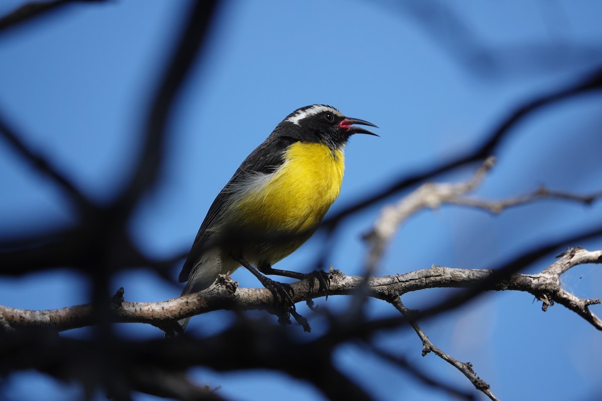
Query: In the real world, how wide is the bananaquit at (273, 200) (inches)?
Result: Looks like 1.5 in.
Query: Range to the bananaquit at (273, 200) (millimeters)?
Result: The camera is 325 mm from the bananaquit at (273, 200).
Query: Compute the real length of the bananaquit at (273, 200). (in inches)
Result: It measures roughly 3.9 in.
